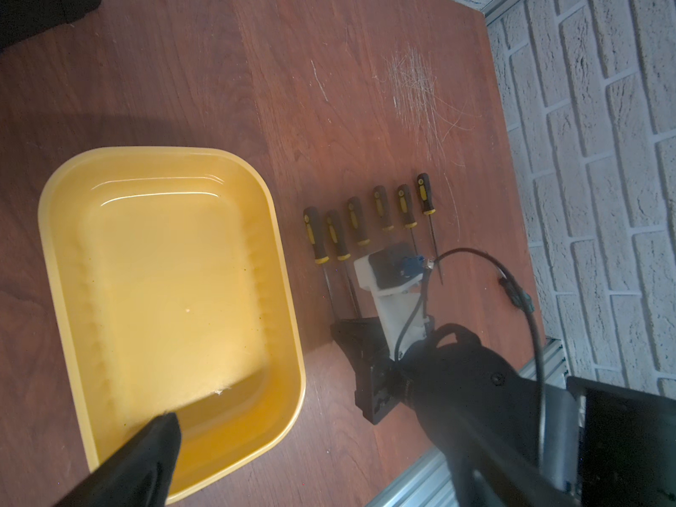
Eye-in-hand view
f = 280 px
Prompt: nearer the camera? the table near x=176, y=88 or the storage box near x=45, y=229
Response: the storage box

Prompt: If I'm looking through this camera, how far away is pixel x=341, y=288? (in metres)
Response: approx. 0.374 metres

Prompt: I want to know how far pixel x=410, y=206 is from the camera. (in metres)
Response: approx. 0.445 metres

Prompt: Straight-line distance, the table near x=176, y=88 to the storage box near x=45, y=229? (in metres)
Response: approx. 0.188 metres

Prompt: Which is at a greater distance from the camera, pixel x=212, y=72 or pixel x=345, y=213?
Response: pixel x=345, y=213

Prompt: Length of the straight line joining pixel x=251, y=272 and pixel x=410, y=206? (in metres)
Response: approx. 0.263 metres

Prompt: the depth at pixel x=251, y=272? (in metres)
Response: approx. 0.302 metres

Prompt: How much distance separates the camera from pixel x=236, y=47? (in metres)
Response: approx. 0.324 metres

